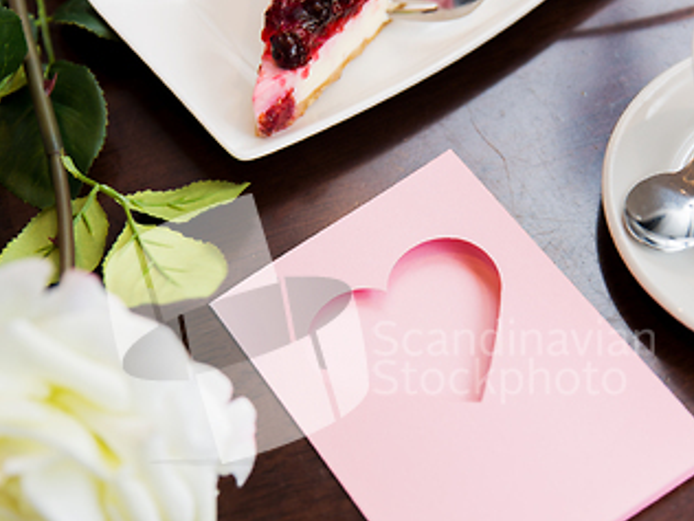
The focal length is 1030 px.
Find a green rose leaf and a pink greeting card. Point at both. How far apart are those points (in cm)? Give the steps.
Green rose leaf: pixel (27, 135), depth ≈ 38.6 cm
Pink greeting card: pixel (464, 388), depth ≈ 35.5 cm
Gap across the image ≈ 18.5 cm
Depth gap = 38.6 - 35.5 = 3.1 cm
Distance = √(gap across the image² + depth gap²) = √(18.5² + 3.1²) = 18.8 cm
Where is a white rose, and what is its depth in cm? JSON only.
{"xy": [51, 447], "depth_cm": 26.3}
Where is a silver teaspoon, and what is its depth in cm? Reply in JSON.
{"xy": [670, 207], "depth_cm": 35.5}
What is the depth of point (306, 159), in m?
0.408
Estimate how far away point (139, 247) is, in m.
0.369
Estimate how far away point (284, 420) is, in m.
0.352
